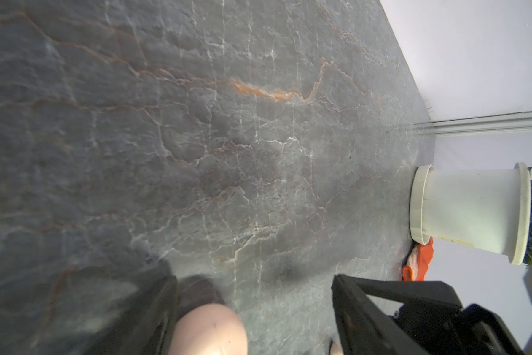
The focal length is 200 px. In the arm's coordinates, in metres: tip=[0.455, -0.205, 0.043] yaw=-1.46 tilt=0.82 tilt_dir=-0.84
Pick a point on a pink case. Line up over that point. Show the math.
Pink case: pixel (209, 332)
Where the gripper would land: (216, 267)
Gap right in the picture ≈ -0.016 m
Gap up in the picture ≈ -0.016 m
Picture right, in the arm's axes = (cos(yaw), sin(yaw)) = (cos(-1.46), sin(-1.46)) = (0.111, -0.994)
Picture up, in the arm's axes = (-sin(yaw), cos(yaw)) = (0.994, 0.111)
Move = gap right × picture right + gap up × picture up = -0.016 × (0.111, -0.994) + (-0.016) × (0.994, 0.111) = (-0.018, 0.014) m
New position = tip + move = (0.455, -0.205) + (-0.018, 0.014) = (0.437, -0.191) m
Distance to move = √((-0.018)² + 0.014²) = 0.023 m
Lined up before the move (within 0.02 m)? 0.023 ≥ 0.02, so no
